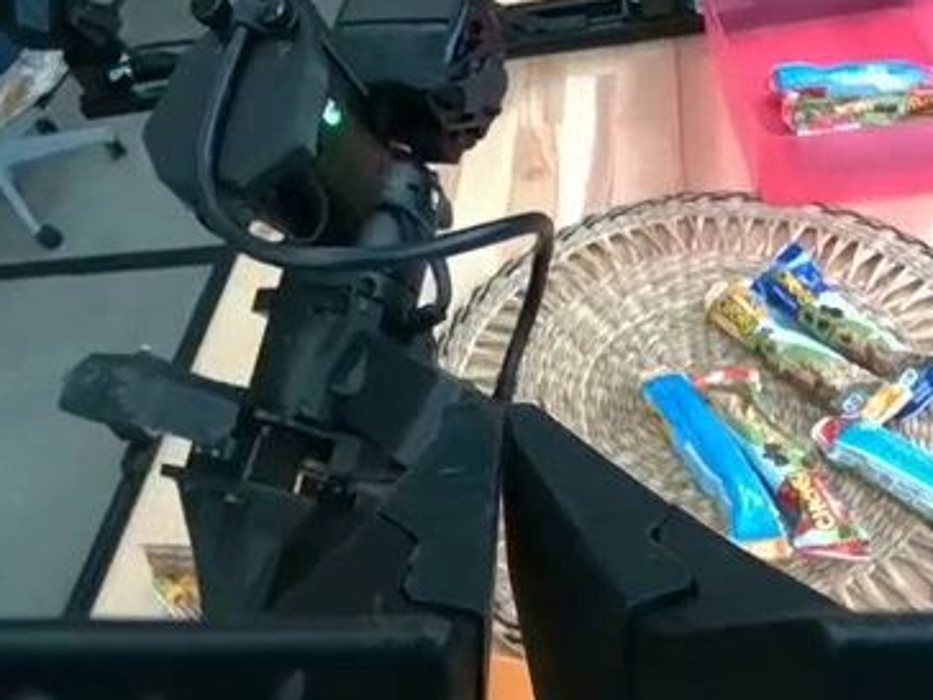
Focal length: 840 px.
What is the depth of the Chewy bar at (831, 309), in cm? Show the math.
True size ≈ 12.5 cm
Endpoints: (775, 259), (932, 399)
Size in the image = √((932 - 775)² + (399 - 259)²) = 210 px
Depth = focal length × true size / size in the image = 840 × 12.5 / 210 = 50.0 cm
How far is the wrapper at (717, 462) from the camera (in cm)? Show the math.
True size ≈ 12.2 cm
Endpoints: (662, 372), (776, 557)
Size in the image = √((776 - 662)² + (557 - 372)²) = 217 px
Depth = focal length × true size / size in the image = 840 × 12.2 / 217 = 47.2 cm
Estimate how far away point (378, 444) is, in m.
0.289
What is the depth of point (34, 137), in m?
2.489
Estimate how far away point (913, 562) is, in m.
0.413
